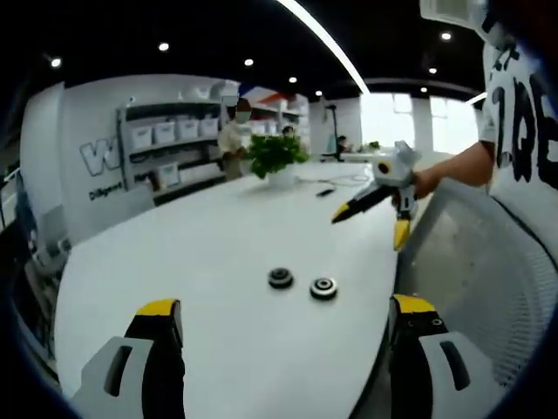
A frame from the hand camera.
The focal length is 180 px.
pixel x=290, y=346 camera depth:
8 in
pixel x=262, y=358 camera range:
7 in
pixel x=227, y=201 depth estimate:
35 in
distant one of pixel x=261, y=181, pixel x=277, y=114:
pixel x=277, y=114
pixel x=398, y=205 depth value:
12 in
